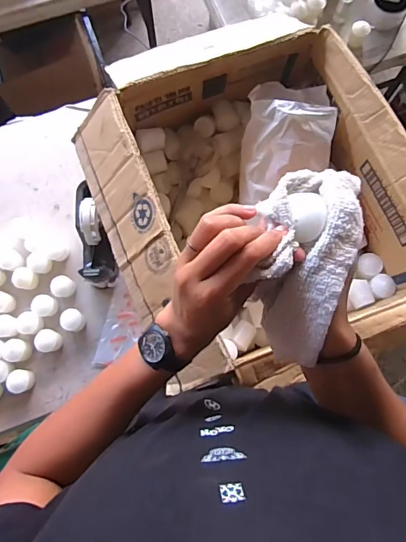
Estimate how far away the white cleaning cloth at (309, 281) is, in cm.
32.4
